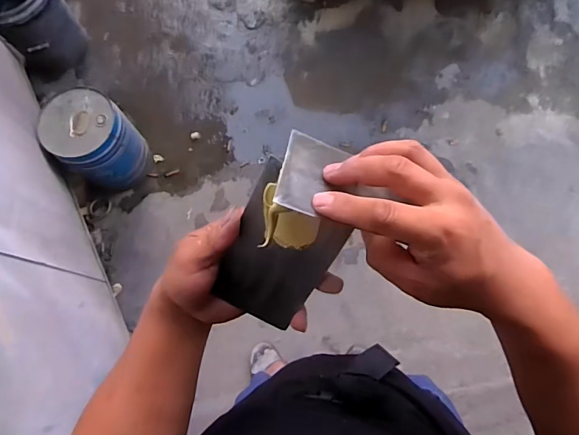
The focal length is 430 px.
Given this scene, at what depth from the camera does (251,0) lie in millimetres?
1953

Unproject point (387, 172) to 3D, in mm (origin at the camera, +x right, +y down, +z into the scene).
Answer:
(61, -28, 268)

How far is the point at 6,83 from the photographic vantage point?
133.1 cm

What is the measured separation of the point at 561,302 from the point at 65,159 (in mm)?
1458

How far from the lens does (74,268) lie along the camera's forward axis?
1.213 meters

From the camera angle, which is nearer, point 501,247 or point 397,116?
point 501,247

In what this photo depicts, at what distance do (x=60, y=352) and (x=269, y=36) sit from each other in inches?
59.34

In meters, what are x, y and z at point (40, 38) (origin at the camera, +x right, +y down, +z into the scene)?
(-0.993, -0.714, 1.705)

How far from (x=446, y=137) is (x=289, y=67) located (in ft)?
2.379

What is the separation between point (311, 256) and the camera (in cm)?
30.6

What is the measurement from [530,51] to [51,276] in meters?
2.039

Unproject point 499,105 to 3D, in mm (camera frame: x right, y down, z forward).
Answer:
(892, -475, 1816)

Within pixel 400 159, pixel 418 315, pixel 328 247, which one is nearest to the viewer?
pixel 400 159

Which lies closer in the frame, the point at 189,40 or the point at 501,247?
the point at 501,247

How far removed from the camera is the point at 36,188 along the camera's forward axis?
4.009ft

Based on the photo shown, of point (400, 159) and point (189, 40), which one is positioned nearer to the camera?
point (400, 159)

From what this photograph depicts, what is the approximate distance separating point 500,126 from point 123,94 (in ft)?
5.266

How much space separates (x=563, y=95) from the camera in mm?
1819

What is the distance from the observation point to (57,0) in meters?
1.685

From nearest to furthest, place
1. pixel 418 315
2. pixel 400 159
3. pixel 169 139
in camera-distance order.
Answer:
1. pixel 400 159
2. pixel 418 315
3. pixel 169 139

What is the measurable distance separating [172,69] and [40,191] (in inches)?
34.56

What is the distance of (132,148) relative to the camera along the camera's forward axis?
166.4 cm

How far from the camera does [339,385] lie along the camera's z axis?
0.386 meters
